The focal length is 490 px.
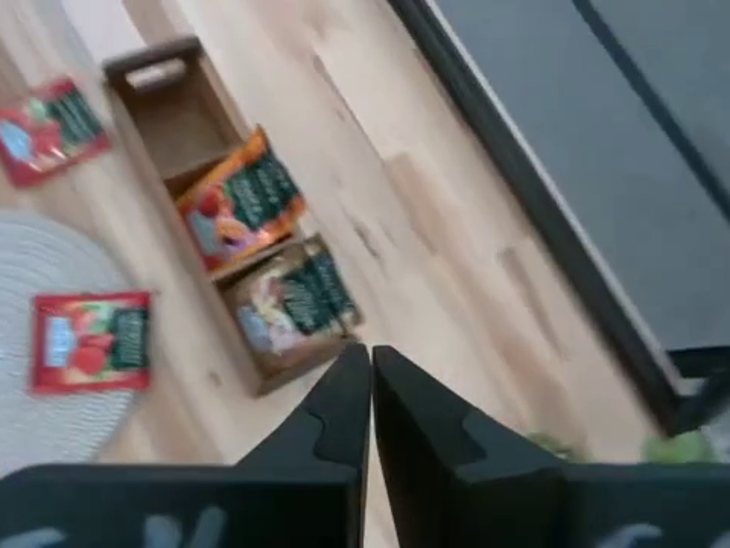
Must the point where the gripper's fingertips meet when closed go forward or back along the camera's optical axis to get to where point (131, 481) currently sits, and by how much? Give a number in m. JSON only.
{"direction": "back", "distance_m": 0.075}

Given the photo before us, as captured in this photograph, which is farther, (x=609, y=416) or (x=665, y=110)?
(x=665, y=110)

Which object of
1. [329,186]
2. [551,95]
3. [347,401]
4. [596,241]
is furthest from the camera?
[551,95]

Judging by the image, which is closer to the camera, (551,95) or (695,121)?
(551,95)

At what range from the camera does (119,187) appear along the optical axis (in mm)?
357

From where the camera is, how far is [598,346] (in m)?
0.443

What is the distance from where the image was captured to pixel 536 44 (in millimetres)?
1684

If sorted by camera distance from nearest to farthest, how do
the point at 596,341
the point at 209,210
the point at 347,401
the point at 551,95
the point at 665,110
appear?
the point at 347,401 < the point at 209,210 < the point at 596,341 < the point at 551,95 < the point at 665,110

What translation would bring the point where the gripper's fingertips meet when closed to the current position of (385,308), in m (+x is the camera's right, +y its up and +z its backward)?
(0.014, -0.008, -0.285)

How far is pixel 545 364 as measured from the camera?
16.68 inches

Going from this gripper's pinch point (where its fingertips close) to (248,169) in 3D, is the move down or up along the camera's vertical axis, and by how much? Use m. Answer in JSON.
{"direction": "up", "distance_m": 0.089}

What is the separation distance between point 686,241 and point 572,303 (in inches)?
57.11

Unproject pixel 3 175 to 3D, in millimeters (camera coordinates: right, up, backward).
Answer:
(-261, 71, -334)

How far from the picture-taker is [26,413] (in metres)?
0.296

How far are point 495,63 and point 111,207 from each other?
60.36 inches

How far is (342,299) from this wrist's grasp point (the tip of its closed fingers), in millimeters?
208

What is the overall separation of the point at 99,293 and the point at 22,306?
49mm

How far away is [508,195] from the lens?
17.92 inches

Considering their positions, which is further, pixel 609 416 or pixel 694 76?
pixel 694 76

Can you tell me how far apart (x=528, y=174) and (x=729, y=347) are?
22.9cm

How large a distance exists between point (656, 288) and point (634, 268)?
0.282 feet

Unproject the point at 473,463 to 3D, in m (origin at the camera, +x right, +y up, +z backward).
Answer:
(0.013, -0.023, -0.060)

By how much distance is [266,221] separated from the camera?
0.324 m

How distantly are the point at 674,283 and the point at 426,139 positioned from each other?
144.1 cm

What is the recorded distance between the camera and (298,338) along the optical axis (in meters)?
0.319

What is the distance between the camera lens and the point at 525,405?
0.409m

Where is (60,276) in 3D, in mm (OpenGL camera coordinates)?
(-210, -2, -322)
